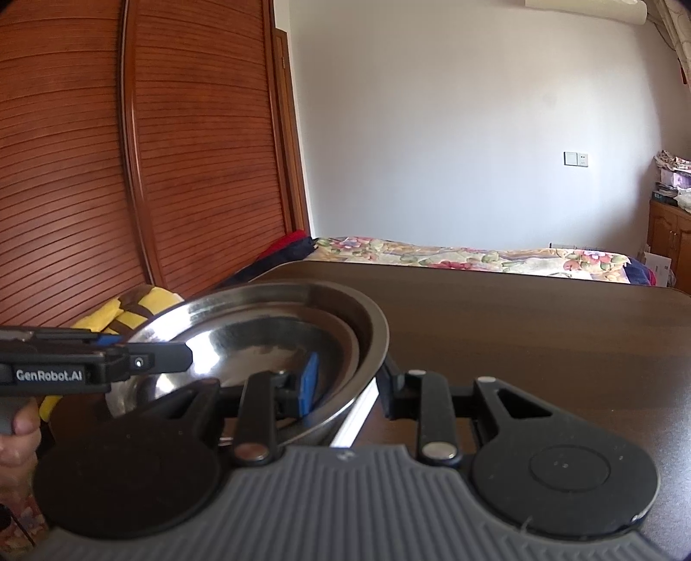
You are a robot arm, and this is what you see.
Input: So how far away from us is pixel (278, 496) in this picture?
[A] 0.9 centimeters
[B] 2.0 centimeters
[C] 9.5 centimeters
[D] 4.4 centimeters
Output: D
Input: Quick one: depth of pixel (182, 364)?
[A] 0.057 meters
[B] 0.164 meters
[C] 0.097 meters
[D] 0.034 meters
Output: B
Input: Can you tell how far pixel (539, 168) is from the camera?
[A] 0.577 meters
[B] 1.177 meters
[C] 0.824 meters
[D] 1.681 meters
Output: D
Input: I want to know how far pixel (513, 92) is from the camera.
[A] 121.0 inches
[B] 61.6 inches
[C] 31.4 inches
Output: B
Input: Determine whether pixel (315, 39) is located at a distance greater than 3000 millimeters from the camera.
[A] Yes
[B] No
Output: B
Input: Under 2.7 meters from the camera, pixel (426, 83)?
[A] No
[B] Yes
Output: B
